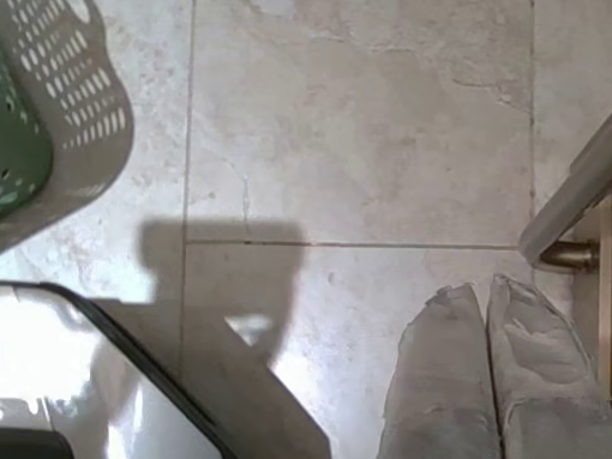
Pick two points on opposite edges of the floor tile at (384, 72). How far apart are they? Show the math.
Real span ≈ 32.0 cm
Endpoints: (195, 71), (528, 74)
Apparent span = √((528 - 195)² + (74 - 71)²) = 333 px
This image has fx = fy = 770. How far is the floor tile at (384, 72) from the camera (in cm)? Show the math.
Depth = focal length × real span / apparent span = 770 × 32.0 / 333 = 74.0 cm
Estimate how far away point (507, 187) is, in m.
0.737
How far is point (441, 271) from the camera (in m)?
0.735
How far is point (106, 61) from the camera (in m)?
0.734
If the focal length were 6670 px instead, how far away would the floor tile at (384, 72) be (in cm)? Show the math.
Depth = focal length × real span / apparent span = 6670 × 32.0 / 333 = 641.0 cm
